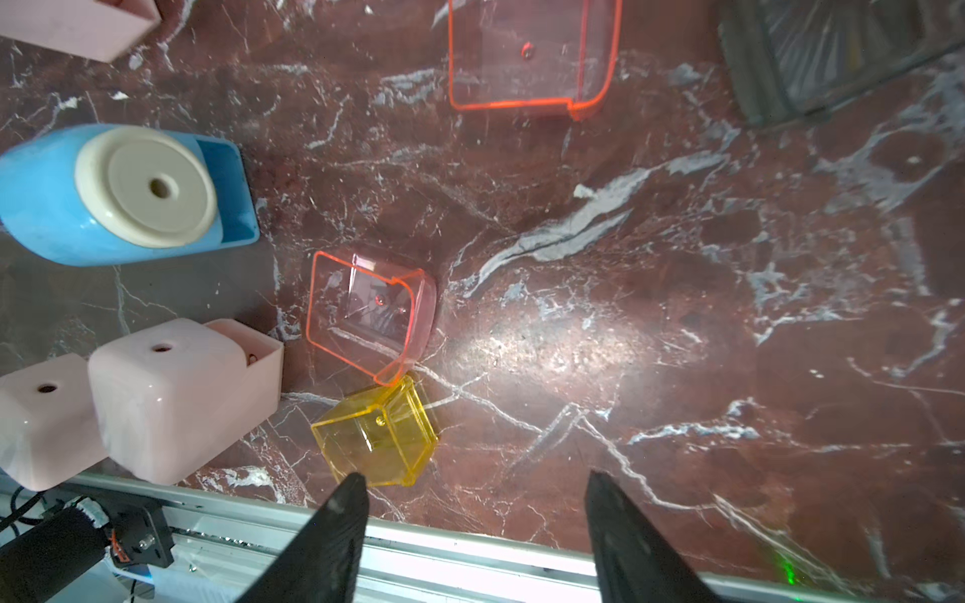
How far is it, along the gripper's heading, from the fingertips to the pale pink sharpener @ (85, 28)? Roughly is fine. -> 16 centimetres
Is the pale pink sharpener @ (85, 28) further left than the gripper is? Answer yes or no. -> yes
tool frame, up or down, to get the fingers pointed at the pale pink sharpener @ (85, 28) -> up
